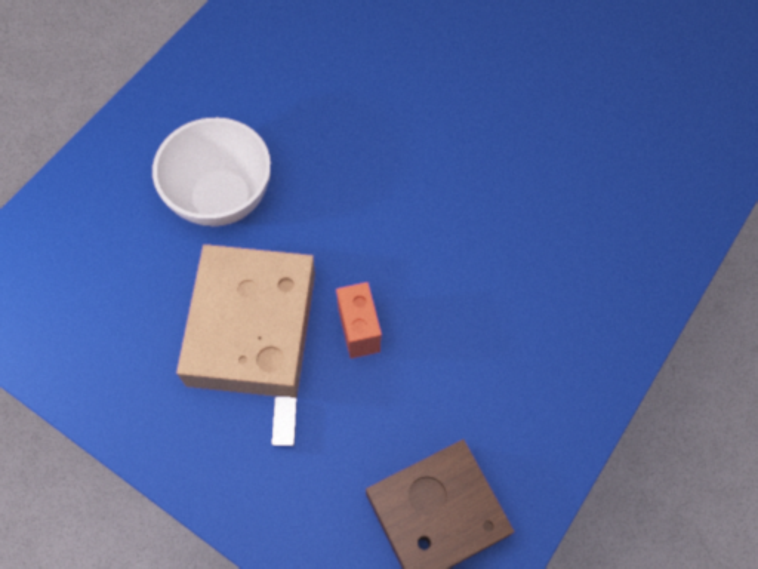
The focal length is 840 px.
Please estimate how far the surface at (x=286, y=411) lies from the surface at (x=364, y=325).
about 146 mm
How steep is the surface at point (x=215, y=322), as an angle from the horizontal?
about 0 degrees
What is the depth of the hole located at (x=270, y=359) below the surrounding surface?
about 9 mm
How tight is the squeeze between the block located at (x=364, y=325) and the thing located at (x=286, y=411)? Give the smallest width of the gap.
about 89 mm
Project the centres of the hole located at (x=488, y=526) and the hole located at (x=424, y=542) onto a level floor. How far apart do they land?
about 78 mm
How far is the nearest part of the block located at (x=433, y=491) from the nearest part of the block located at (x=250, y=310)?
about 150 mm
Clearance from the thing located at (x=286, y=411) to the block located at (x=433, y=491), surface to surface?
about 106 mm
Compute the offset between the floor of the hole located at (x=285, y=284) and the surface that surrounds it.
about 11 mm
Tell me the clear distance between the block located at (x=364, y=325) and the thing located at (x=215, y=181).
about 162 mm
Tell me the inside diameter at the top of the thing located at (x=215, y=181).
about 145 mm
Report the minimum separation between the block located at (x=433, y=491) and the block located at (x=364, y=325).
about 157 mm
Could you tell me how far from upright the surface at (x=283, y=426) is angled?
about 90 degrees
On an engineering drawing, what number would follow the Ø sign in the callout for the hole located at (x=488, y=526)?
about 12 mm
